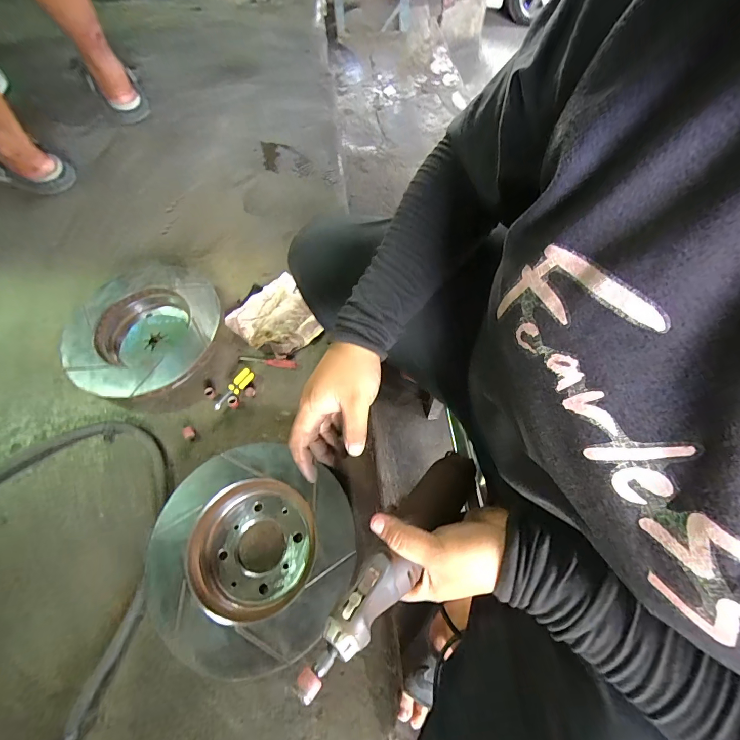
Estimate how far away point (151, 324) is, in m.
0.587
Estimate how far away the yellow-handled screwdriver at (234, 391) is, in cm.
57.3
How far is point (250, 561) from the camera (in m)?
0.427
